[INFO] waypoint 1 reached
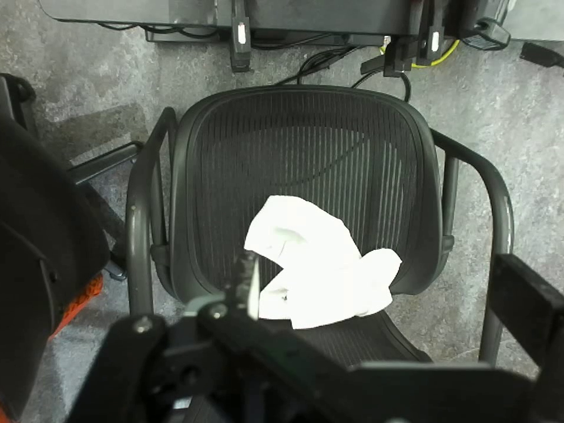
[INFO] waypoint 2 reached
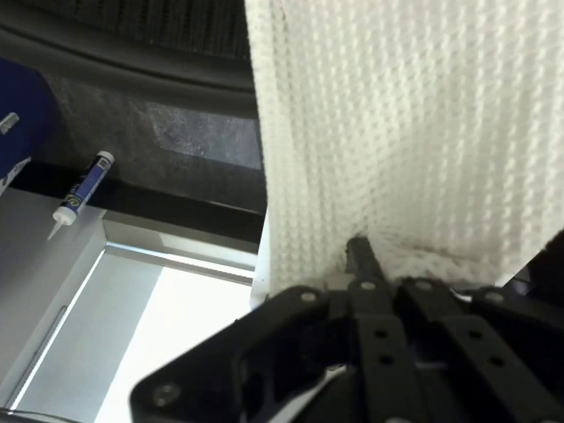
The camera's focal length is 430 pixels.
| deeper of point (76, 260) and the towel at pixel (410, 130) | Point (76, 260). |
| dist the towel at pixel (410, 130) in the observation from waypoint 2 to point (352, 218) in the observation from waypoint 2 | 4 cm. |
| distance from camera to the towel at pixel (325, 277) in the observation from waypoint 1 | 84 cm. |
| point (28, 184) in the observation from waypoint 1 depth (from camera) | 65 cm. |
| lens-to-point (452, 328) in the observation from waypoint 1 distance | 143 cm. |
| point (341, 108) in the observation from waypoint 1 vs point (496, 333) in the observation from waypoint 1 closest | Point (496, 333) in the observation from waypoint 1. |
